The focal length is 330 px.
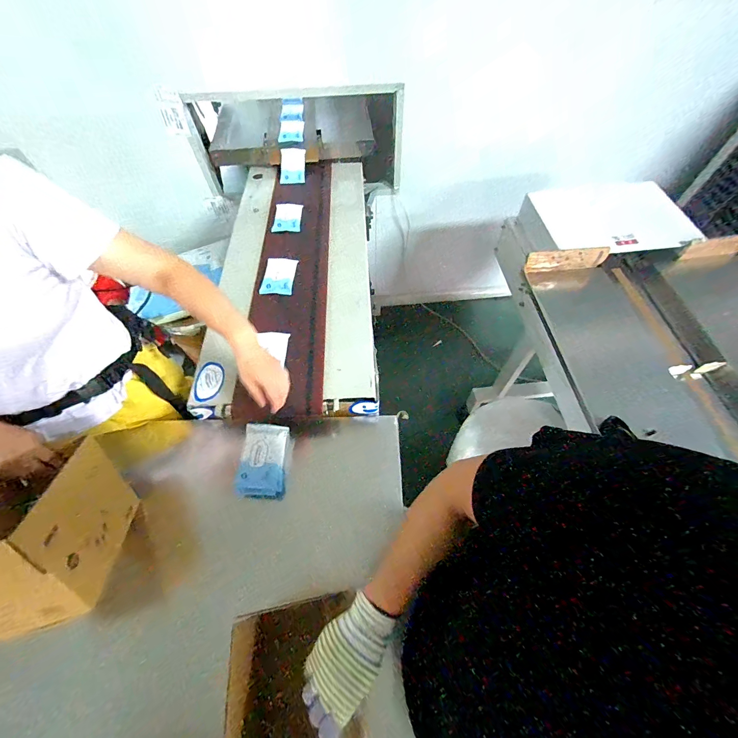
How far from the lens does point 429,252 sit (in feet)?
5.625

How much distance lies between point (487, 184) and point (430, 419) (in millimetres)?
969

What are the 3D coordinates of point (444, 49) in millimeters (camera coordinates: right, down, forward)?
(246, -1043, 1078)

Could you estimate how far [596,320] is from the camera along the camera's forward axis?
81.0 centimetres

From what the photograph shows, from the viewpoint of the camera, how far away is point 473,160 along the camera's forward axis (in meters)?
1.252

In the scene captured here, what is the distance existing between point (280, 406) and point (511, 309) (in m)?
1.247

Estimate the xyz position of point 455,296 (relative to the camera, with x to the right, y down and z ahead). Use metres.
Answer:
(0.461, -0.387, 1.759)

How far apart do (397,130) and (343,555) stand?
1590 millimetres

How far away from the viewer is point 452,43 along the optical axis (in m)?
1.046

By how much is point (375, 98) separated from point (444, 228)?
1.953 ft

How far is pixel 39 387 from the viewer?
578 millimetres

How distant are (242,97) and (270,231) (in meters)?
1.115

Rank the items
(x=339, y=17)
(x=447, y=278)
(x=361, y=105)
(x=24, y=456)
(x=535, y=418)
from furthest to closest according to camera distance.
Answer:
(x=447, y=278), (x=361, y=105), (x=339, y=17), (x=535, y=418), (x=24, y=456)

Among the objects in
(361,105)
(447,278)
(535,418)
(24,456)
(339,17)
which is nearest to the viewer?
(24,456)

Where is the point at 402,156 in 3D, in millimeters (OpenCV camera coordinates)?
(148, -941, 1463)

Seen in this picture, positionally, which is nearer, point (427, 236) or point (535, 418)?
point (535, 418)

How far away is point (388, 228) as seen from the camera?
69.03 inches

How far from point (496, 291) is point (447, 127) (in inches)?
26.22

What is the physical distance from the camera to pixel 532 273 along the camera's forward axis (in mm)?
938

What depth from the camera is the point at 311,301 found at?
36.03 inches

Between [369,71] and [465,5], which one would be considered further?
[369,71]

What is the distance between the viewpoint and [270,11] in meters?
1.345

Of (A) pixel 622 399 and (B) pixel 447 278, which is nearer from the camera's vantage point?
(A) pixel 622 399
